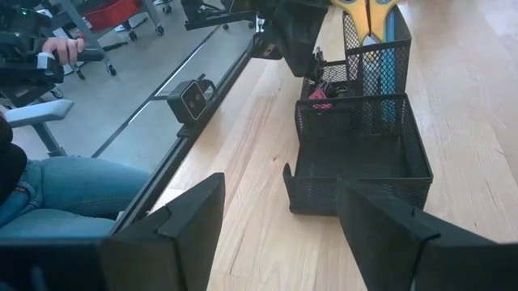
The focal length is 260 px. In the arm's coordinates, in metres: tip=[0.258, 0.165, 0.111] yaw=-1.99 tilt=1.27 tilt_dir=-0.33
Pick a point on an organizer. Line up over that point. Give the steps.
Organizer: pixel (360, 141)
Going straight down, the gripper lands: below the image
Gap right in the image: about 0.067 m
Gap up in the image: about 0.144 m
Image right, in the arm's axes = (cos(yaw), sin(yaw)) = (cos(-1.99), sin(-1.99)) = (-0.407, -0.913)
Image up, in the arm's axes = (-sin(yaw), cos(yaw)) = (0.913, -0.407)
Move = gap right * image right + gap up * image up = 0.067 * (-0.407, -0.913) + 0.144 * (0.913, -0.407) = (0.104, -0.120) m
New position = tip + move = (0.258, 0.165) + (0.104, -0.120) = (0.362, 0.045) m
Distance to move = sqrt(0.104^2 + (-0.120)^2) = 0.159 m
Lined up to begin with (within 0.02 m)? 0.159 >= 0.02, so no
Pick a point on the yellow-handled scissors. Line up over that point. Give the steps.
Yellow-handled scissors: pixel (378, 12)
Going straight down, the gripper lands: below the image
Gap right in the image: about 0.113 m
Gap up in the image: about 0.219 m
Image right, in the arm's axes = (cos(yaw), sin(yaw)) = (cos(-1.99), sin(-1.99)) = (-0.407, -0.913)
Image up, in the arm's axes = (-sin(yaw), cos(yaw)) = (0.913, -0.407)
Move = gap right * image right + gap up * image up = 0.113 * (-0.407, -0.913) + 0.219 * (0.913, -0.407) = (0.154, -0.192) m
New position = tip + move = (0.258, 0.165) + (0.154, -0.192) = (0.412, -0.027) m
Distance to move = sqrt(0.154^2 + (-0.192)^2) = 0.246 m
Lined up to begin with (within 0.02 m)? 0.246 >= 0.02, so no
